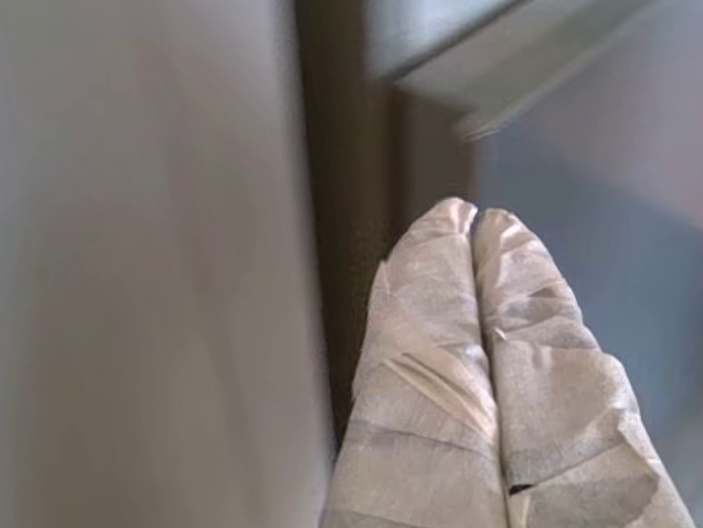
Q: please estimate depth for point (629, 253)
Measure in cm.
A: 63.4 cm
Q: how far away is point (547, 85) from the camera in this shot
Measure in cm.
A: 41.8 cm
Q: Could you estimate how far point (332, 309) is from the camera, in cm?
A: 53.3 cm
